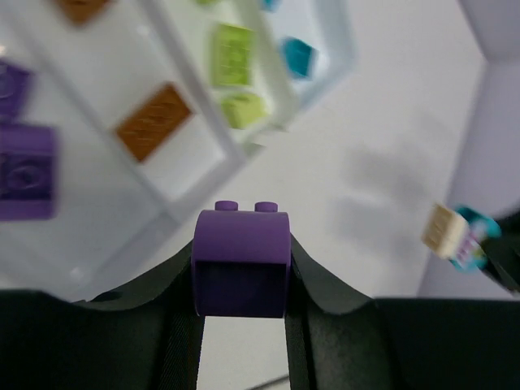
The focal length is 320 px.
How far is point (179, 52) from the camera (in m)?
0.256
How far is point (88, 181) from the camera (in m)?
0.232
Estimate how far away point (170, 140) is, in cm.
26.7
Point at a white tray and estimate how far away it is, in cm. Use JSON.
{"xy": [192, 20], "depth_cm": 25.7}
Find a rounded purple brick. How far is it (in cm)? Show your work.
Position in the image: (240, 251)
Edge pixels: (241, 211), (241, 316)
Apparent size = 316 - 211 = 105 px
Actual size ≈ 3.5 cm
Depth = focal length · actual size / apparent size = 320 · 3.5 / 105 = 10.7 cm
